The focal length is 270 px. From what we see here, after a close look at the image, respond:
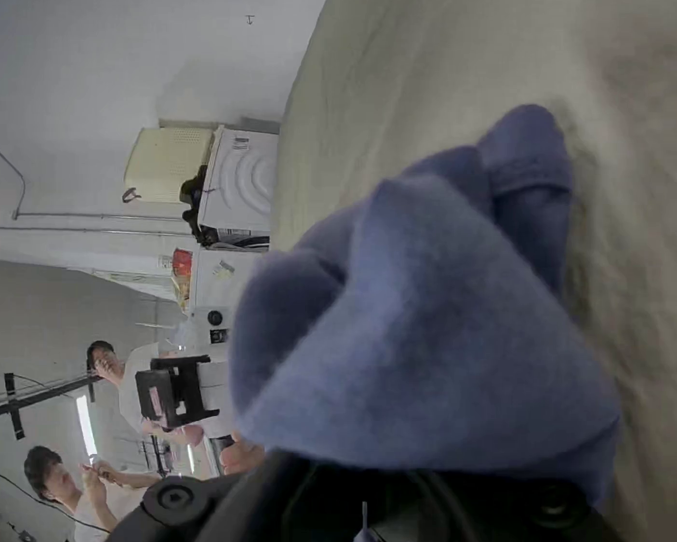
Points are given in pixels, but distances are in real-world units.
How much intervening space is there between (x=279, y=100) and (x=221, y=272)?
0.89m

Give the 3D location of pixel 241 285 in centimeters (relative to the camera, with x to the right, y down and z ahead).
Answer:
(-41.4, 6.2, 112.3)

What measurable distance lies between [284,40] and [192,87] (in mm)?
544

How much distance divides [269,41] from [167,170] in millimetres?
792

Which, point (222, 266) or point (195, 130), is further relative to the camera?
point (195, 130)

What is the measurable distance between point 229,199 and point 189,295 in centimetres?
45.6

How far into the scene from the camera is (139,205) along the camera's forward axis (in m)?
1.79

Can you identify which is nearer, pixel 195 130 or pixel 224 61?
pixel 224 61

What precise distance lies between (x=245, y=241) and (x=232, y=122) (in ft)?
2.37

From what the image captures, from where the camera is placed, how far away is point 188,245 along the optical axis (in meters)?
1.89

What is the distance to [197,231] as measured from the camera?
1.20 m

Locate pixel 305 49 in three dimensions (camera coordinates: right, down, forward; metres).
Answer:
(-0.165, -0.915, 0.897)

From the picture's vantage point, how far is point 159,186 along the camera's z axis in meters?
1.20

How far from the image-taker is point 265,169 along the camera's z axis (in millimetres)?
1257

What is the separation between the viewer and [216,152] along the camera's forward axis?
47.11 inches

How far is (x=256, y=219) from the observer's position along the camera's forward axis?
3.904 ft

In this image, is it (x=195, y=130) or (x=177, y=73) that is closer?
(x=177, y=73)

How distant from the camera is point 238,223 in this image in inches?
45.75

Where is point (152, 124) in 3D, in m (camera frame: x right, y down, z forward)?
(-1.137, -0.855, 1.257)

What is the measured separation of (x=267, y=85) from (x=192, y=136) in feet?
1.63

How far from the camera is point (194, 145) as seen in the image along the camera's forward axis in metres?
1.25
